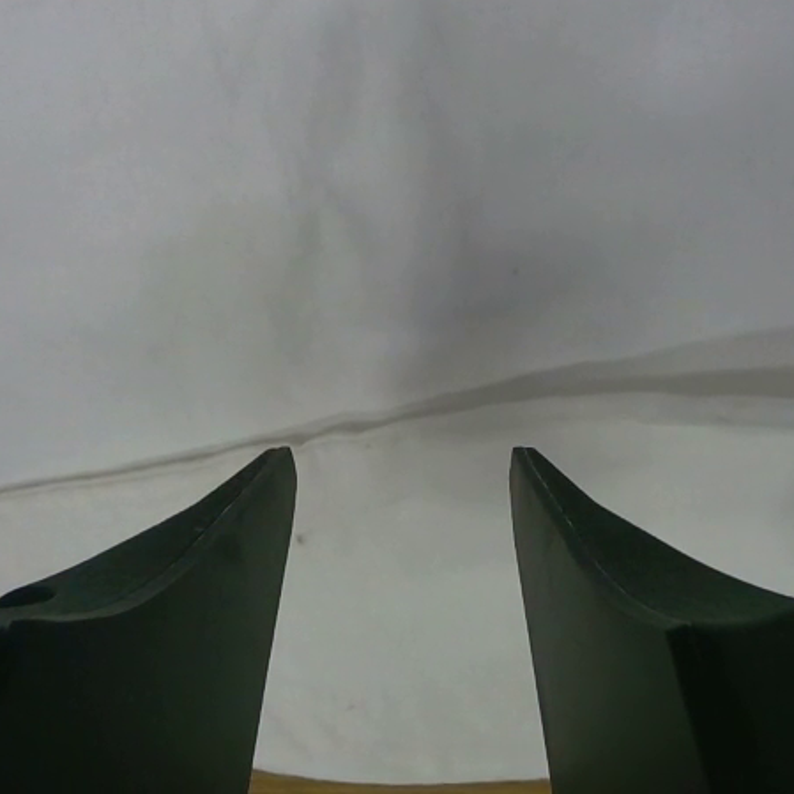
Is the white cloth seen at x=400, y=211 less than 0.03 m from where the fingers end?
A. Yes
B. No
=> B
